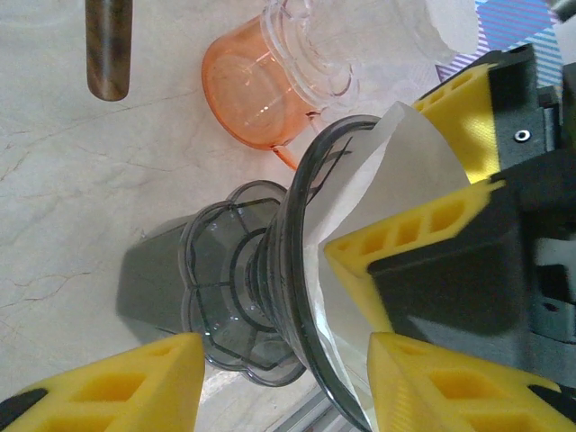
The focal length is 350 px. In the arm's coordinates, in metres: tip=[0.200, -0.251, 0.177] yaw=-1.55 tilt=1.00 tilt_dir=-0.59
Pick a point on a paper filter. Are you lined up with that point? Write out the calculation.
Paper filter: at (387, 180)
Going straight down, the gripper lands at: (285, 350)
Offset right in the picture ≈ 0.028 m
Offset up in the picture ≈ 0.051 m
Picture right, in the arm's axes = (cos(yaw), sin(yaw)) = (cos(-1.55), sin(-1.55)) = (0.021, -1.000)
Picture up, in the arm's axes = (-sin(yaw), cos(yaw)) = (1.000, 0.021)
Move = offset right × picture right + offset up × picture up = 0.028 × (0.021, -1.000) + 0.051 × (1.000, 0.021) = (0.052, -0.027) m
New position = tip + move = (0.200, -0.251) + (0.052, -0.027) = (0.252, -0.278) m
Distance to move = √(0.052² + (-0.027)²) = 0.059 m
Lined up (within 0.02 m)? 0.059 ≥ 0.02, so no
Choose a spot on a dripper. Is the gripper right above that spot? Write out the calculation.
Dripper: at (229, 307)
Going straight down, the gripper lands at: (285, 350)
Offset right in the picture ≈ 0.021 m (as if seen from straight overhead; perspective puts the point's pixel left of the landing spot)
Offset up in the picture ≈ 0.016 m
Picture right, in the arm's axes = (cos(yaw), sin(yaw)) = (cos(-1.55), sin(-1.55)) = (0.021, -1.000)
Picture up, in the arm's axes = (-sin(yaw), cos(yaw)) = (1.000, 0.021)
Move = offset right × picture right + offset up × picture up = 0.021 × (0.021, -1.000) + 0.016 × (1.000, 0.021) = (0.016, -0.021) m
New position = tip + move = (0.200, -0.251) + (0.016, -0.021) = (0.216, -0.272) m
Distance to move = √(0.016² + (-0.021)²) = 0.026 m
Lined up (within 0.02 m)? 0.026 ≥ 0.02, so no
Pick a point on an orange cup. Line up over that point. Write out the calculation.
Orange cup: at (253, 100)
Going straight down, the gripper lands at: (285, 350)
Offset right in the picture ≈ 0.081 m (as if seen from straight overhead; perspective puts the point's pixel left of the landing spot)
Offset up in the picture ≈ 0.187 m
Picture right, in the arm's axes = (cos(yaw), sin(yaw)) = (cos(-1.55), sin(-1.55)) = (0.021, -1.000)
Picture up, in the arm's axes = (-sin(yaw), cos(yaw)) = (1.000, 0.021)
Move = offset right × picture right + offset up × picture up = 0.081 × (0.021, -1.000) + 0.187 × (1.000, 0.021) = (0.189, -0.077) m
New position = tip + move = (0.200, -0.251) + (0.189, -0.077) = (0.389, -0.328) m
Distance to move = √(0.189² + (-0.077)²) = 0.204 m
Lined up before the move (within 0.02 m)? 0.204 ≥ 0.02, so no
